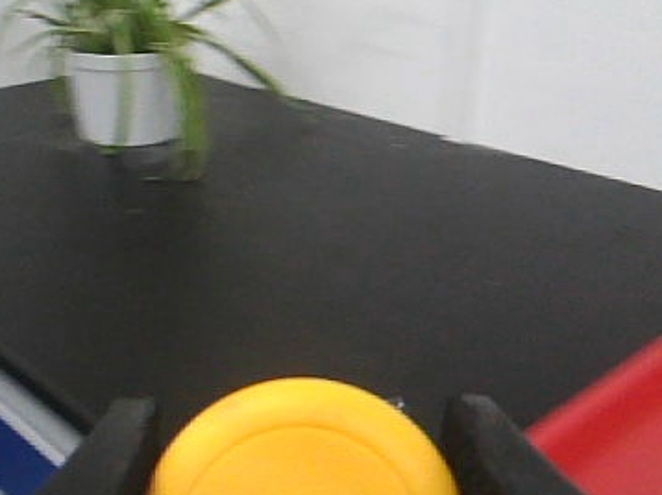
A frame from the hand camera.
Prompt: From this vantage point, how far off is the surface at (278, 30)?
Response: 151.7 cm

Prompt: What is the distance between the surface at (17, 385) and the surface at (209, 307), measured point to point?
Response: 17.7 cm

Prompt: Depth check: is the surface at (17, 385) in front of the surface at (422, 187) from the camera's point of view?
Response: Yes

